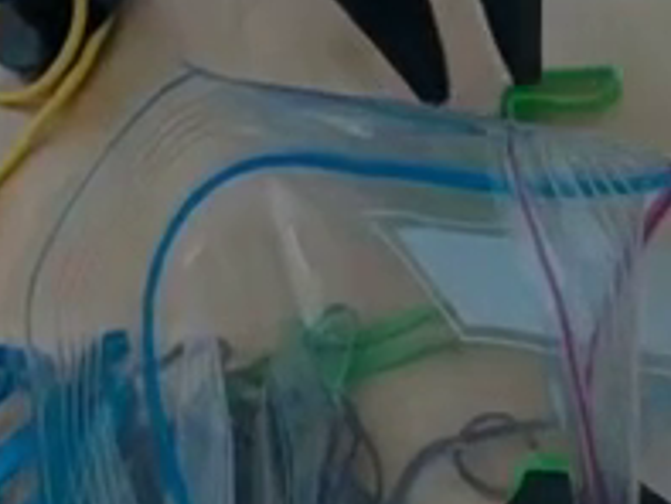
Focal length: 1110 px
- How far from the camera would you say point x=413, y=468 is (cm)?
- Estimated at 30.5cm.
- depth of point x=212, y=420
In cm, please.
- That's 33.2cm.
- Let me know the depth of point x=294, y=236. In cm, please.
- Around 36.5cm.
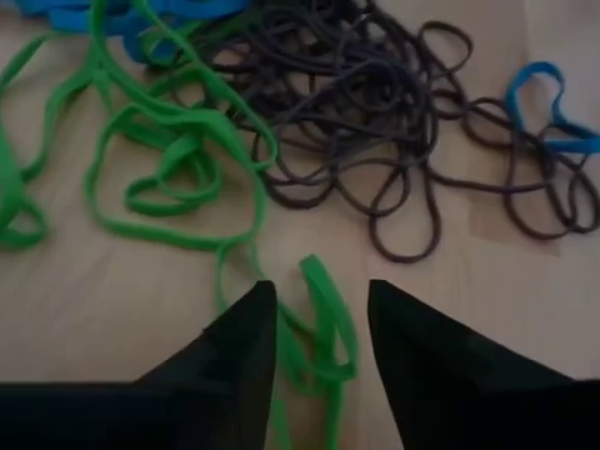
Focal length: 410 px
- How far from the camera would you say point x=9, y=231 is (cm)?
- Estimated at 11.9cm.
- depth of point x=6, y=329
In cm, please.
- That's 11.2cm.
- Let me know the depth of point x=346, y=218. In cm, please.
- Around 15.5cm.
